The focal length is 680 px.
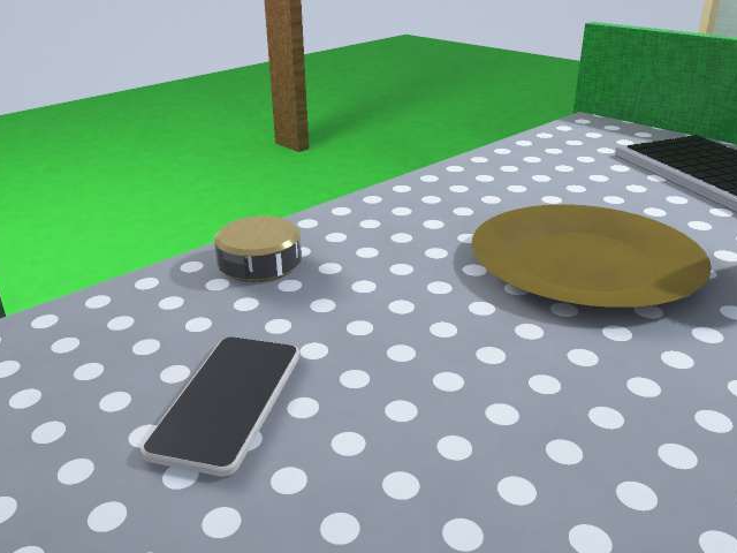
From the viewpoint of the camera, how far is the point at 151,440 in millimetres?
446

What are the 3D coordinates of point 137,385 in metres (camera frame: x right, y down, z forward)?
(-0.177, 0.083, 0.511)

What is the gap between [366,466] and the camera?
438mm

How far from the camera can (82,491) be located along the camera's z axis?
1.372 ft

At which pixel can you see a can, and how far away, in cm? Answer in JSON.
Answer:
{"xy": [258, 248], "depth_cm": 63.5}

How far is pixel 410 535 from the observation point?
0.391 metres

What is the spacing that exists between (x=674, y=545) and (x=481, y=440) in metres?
0.124

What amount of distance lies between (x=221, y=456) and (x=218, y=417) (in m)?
0.039

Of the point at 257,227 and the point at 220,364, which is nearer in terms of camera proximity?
the point at 220,364

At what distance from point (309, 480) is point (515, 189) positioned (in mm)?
526

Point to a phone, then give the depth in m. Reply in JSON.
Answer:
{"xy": [222, 407], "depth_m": 0.476}

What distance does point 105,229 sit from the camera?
275.1 cm

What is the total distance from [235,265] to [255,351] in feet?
0.432

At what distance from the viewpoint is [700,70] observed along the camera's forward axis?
3.207 ft

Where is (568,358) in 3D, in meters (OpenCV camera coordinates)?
(0.155, 0.064, 0.539)

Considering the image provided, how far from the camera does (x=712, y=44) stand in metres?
0.955

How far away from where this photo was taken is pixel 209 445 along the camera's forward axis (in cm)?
44.3

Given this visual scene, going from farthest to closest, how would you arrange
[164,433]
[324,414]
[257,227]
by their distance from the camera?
[257,227] → [324,414] → [164,433]

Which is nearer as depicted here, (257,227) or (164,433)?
(164,433)

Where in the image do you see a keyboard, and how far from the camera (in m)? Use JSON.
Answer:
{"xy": [707, 171], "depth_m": 0.842}
